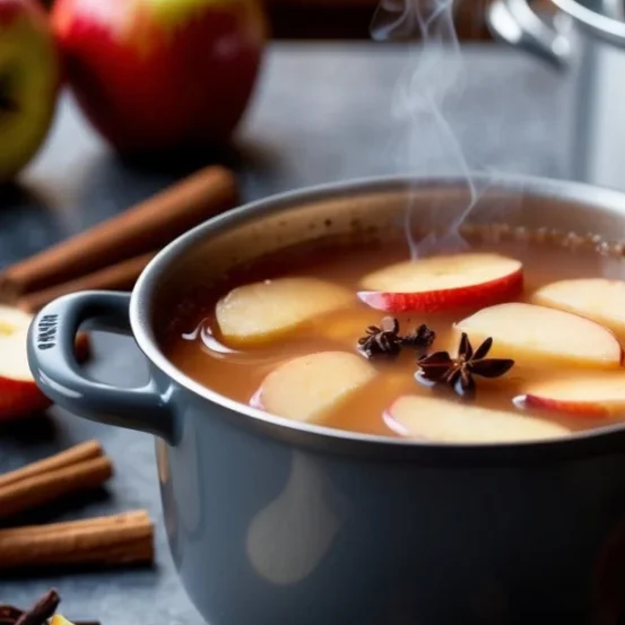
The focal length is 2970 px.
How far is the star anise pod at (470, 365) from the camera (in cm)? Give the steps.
Edge pixels: (419, 381), (491, 338)
Physical size ≈ 2.6 cm
Size in pixels = √((491 − 419)² + (381 − 338)²) = 84 px
Depth = focal length × physical size / size in pixels = 2970 × 2.6 / 84 = 91.9 cm
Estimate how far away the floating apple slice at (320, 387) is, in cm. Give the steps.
Edge pixels: (269, 413), (355, 354)
Physical size ≈ 3.2 cm
Size in pixels = √((355 − 269)² + (413 − 354)²) = 104 px
Depth = focal length × physical size / size in pixels = 2970 × 3.2 / 104 = 91.4 cm
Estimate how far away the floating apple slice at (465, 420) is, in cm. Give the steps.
Edge pixels: (382, 419), (570, 433)
Physical size ≈ 5.6 cm
Size in pixels = √((570 − 382)² + (433 − 419)²) = 189 px
Depth = focal length × physical size / size in pixels = 2970 × 5.6 / 189 = 88.0 cm
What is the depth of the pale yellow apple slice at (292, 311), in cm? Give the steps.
Edge pixels: (216, 325), (351, 291)
Physical size ≈ 4.5 cm
Size in pixels = √((351 − 216)² + (325 − 291)²) = 139 px
Depth = focal length × physical size / size in pixels = 2970 × 4.5 / 139 = 96.2 cm
